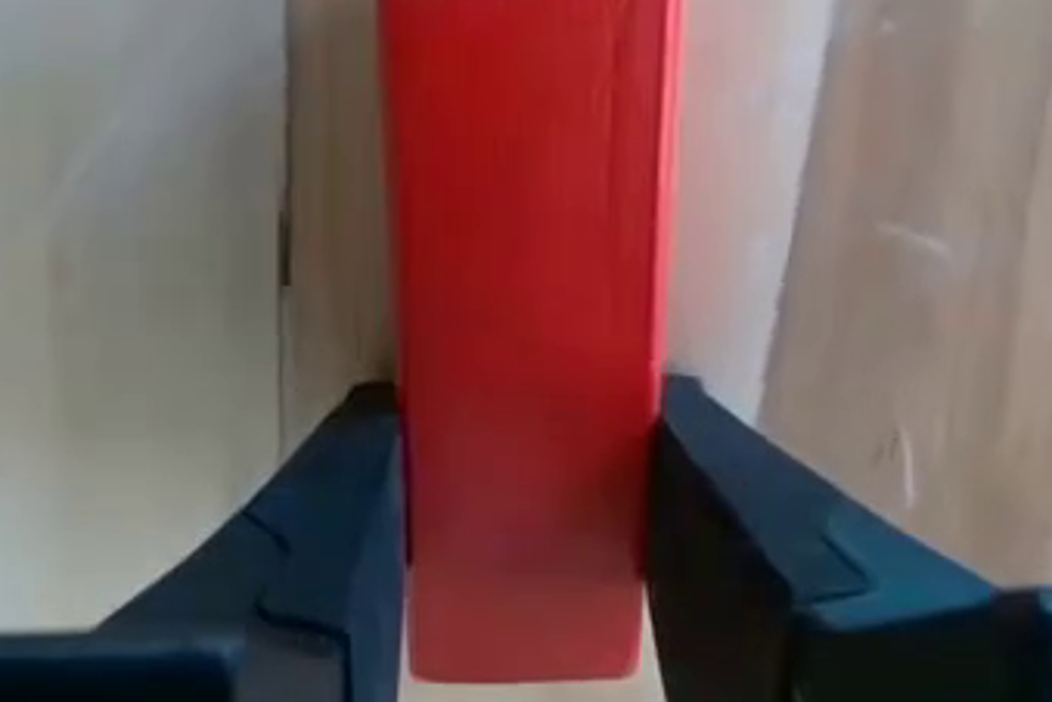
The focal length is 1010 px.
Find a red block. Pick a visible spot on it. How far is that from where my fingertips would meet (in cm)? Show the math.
Where the fingertips would meet: at (511, 423), depth ~ 10.9 cm
Red block: at (529, 17), depth ~ 7.7 cm
Forward = object depth - fingertip depth = 7.7 - 10.9 = -3.2 cm
Right of the fingertips ~ -0.2 cm
Down from the fingertips ~ -3.6 cm
Total distance = sqrt(forward**2 + right**2 + down**2) = sqrt((-3.2)**2 + (-0.2)**2 + (-3.6)**2) = 4.8 cm
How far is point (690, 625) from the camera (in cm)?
7.8
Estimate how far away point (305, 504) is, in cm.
7.6
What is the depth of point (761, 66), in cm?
9.5
